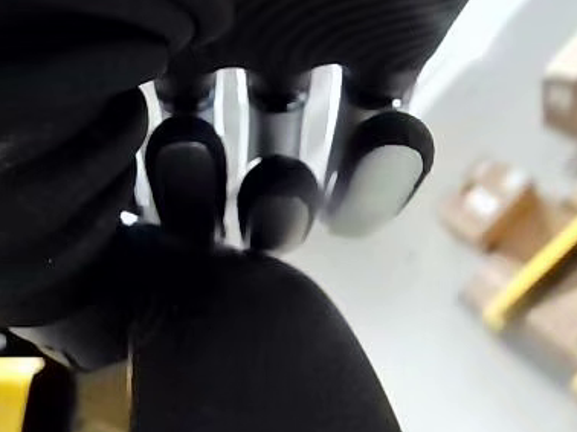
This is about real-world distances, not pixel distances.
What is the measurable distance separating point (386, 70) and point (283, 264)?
44 millimetres

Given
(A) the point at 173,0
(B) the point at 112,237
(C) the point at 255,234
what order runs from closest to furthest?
(A) the point at 173,0, (B) the point at 112,237, (C) the point at 255,234

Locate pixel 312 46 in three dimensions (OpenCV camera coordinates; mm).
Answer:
(4, -30, 88)

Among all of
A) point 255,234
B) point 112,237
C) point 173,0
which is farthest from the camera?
point 255,234

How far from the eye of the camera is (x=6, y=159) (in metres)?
0.056

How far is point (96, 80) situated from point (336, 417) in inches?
2.65

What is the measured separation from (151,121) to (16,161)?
0.056m

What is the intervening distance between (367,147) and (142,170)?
5.3cm

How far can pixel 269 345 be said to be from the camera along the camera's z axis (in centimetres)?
8.8

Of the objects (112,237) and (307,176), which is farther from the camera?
(307,176)

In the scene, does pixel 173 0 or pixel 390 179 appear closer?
pixel 173 0

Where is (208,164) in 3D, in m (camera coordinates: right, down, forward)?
(-0.019, -0.012, 0.108)

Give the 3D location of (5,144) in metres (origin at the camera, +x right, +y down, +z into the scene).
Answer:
(-0.036, -0.009, 0.054)

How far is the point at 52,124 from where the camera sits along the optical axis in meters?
0.057

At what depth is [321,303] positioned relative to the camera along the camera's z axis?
0.323 feet

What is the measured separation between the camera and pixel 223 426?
0.075 metres

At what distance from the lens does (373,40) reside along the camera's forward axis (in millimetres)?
87

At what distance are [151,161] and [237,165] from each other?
0.036m

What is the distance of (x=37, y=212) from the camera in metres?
0.064

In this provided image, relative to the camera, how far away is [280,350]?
88mm

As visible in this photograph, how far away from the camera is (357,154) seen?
0.116m

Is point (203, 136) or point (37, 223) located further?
point (203, 136)

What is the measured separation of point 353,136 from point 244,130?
3.1cm
